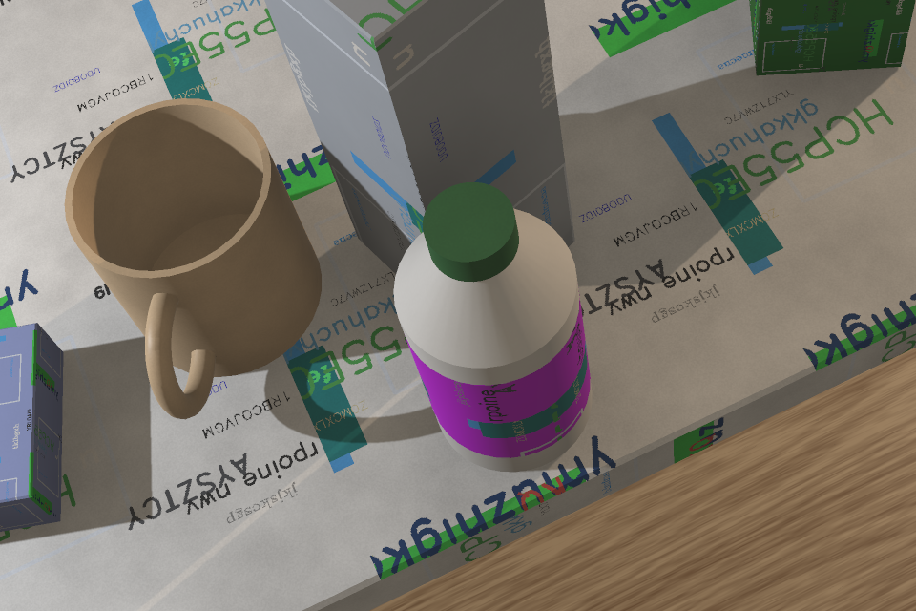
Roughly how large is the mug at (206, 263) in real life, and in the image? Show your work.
Physical span ≈ 11.8 cm
Opposite edges: (129, 113), (260, 367)
Span in the image = sqrt((260 - 129)^2 + (367 - 113)^2) = 286 px
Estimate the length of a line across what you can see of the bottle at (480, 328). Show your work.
Physical span ≈ 6.1 cm
Opposite edges: (407, 339), (581, 314)
Span in the image = sqrt((581 - 407)^2 + (339 - 314)^2) = 176 px
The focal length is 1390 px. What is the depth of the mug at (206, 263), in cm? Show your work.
Distance from the camera = focal length * physical span / span in the image = 1390 * 11.8 / 286 = 57.3 cm
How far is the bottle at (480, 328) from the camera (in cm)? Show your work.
Distance from the camera = focal length * physical span / span in the image = 1390 * 6.1 / 176 = 48.2 cm
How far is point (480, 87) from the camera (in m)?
0.466
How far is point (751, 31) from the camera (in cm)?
63.5
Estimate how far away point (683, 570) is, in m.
1.435
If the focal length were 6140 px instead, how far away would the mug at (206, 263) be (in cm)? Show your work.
Distance from the camera = focal length * physical span / span in the image = 6140 * 11.8 / 286 = 253.3 cm
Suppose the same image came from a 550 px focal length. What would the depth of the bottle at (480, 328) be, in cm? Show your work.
Distance from the camera = focal length * physical span / span in the image = 550 * 6.1 / 176 = 19.1 cm
